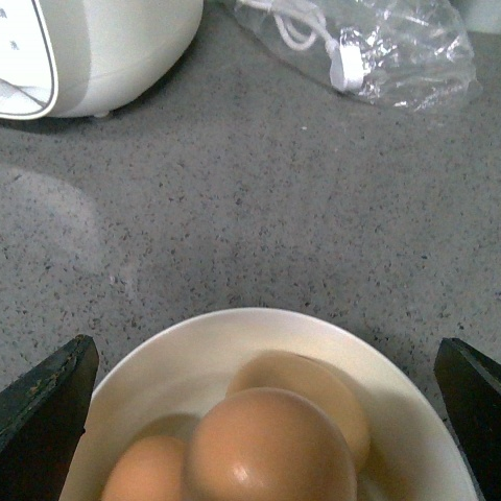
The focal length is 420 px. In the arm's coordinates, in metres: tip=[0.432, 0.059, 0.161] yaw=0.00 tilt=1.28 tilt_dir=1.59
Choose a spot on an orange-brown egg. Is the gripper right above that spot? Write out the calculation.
Orange-brown egg: pixel (263, 446)
Where the gripper would land: (253, 458)
Error right in the image ≈ 0.000 m
Error up in the image ≈ -0.023 m, after correcting for the viewing angle (in raw pixels, the point is above the landing spot)
Image right, in the arm's axes = (cos(yaw), sin(yaw)) = (cos(0.00), sin(0.00)) = (1.000, 0.000)
Image up, in the arm's axes = (-sin(yaw), cos(yaw)) = (0.000, 1.000)
Move = error right × image right + error up × image up = 0.000 × (1.000, 0.000) + (-0.023) × (0.000, 1.000) = (0.000, -0.023) m
New position = tip + move = (0.432, 0.059) + (0.000, -0.023) = (0.432, 0.036) m
Length of the move = √(0.000² + (-0.023)²) = 0.023 m
Lined up (within 0.02 m)? 0.023 ≥ 0.02, so no
